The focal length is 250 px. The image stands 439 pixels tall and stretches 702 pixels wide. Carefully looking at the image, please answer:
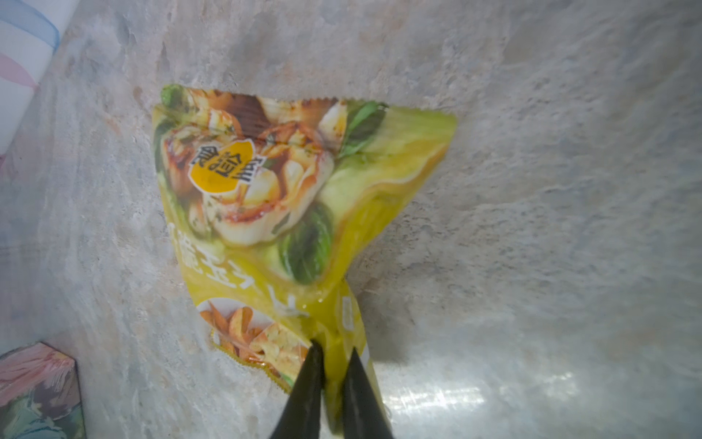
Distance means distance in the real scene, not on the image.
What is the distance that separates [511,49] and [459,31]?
2.0 centimetres

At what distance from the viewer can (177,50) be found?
16.6 cm

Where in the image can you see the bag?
(37,391)

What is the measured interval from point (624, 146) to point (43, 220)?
484 mm

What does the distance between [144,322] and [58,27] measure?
291 millimetres

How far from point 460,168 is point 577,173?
3.7cm

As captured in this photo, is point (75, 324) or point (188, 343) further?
point (75, 324)

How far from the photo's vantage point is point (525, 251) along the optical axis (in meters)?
0.095

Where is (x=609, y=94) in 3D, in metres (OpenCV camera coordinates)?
(0.092, -0.039, 0.082)

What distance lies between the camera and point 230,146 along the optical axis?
0.091 m

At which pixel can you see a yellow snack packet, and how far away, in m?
[266,198], 0.077 m

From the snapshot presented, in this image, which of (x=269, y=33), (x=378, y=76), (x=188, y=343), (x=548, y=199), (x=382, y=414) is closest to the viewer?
(x=382, y=414)

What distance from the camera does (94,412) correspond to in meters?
0.282

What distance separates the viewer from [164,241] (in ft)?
0.632

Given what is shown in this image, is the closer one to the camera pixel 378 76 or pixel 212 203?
pixel 212 203

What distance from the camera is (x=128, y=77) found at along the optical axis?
19.2cm

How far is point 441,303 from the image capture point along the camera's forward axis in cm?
11.0

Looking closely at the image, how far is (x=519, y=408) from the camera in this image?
0.334ft

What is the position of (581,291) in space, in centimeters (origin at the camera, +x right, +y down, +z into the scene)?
(9.1, 2.4, 9.0)
